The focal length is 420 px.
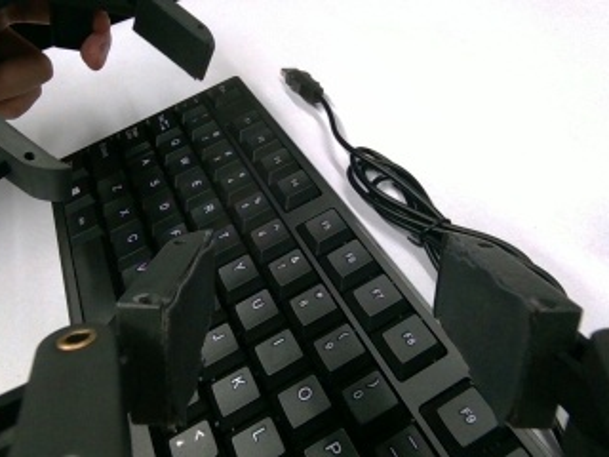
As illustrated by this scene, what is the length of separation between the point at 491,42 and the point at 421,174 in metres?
0.128

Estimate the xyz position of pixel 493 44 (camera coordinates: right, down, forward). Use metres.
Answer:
(0.122, -0.119, 0.273)

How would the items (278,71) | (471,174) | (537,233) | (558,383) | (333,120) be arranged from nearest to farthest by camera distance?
(558,383) → (537,233) → (471,174) → (333,120) → (278,71)

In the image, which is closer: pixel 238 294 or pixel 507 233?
pixel 238 294

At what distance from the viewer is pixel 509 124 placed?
0.747ft

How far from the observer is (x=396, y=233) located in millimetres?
194

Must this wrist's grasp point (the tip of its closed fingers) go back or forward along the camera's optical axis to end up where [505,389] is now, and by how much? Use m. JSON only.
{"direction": "back", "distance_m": 0.037}

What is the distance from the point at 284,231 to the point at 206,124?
9.2 cm

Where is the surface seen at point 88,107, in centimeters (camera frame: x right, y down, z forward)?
(-15.7, -8.8, 29.3)

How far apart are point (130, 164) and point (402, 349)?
0.555 ft

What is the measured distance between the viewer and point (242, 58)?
30.7 centimetres

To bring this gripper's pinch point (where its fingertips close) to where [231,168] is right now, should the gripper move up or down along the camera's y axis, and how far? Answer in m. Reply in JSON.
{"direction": "up", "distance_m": 0.037}

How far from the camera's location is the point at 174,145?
0.224m

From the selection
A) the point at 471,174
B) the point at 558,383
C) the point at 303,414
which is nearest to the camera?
the point at 558,383

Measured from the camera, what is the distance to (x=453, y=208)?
0.199m

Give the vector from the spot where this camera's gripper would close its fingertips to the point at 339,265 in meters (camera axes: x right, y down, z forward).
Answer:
(0.010, 0.008, 0.050)

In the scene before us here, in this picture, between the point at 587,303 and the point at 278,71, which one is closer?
the point at 587,303

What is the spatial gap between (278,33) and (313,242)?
0.219 metres

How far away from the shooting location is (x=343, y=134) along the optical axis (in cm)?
24.1

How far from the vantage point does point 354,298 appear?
153 millimetres

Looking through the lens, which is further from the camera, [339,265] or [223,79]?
[223,79]

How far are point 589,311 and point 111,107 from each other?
0.987 feet

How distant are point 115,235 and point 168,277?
0.450ft

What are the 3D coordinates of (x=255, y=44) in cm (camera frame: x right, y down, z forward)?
(-3.8, -14.1, 31.6)

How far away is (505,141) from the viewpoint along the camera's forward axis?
22.1 centimetres

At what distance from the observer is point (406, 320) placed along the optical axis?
14.5 centimetres

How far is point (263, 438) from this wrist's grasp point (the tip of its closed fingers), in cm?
6.4
